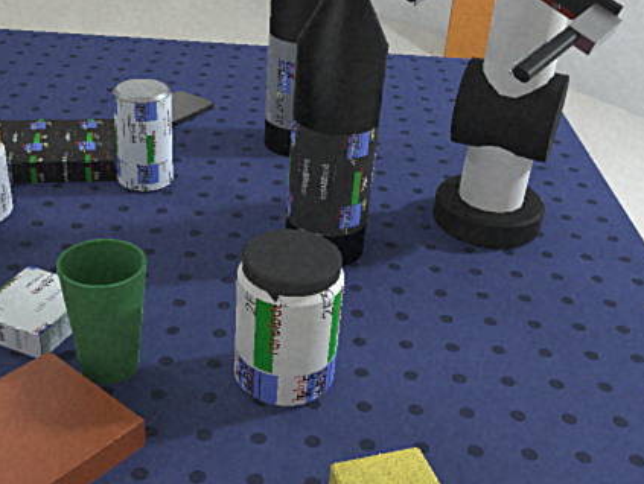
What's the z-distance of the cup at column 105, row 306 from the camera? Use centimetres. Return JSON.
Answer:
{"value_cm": 65.4}
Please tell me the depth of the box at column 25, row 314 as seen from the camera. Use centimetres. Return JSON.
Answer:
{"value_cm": 73.5}
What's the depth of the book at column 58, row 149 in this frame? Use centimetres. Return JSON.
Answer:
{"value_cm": 101.2}
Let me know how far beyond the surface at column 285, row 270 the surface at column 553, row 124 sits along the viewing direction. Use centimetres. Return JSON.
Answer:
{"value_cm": 21.8}
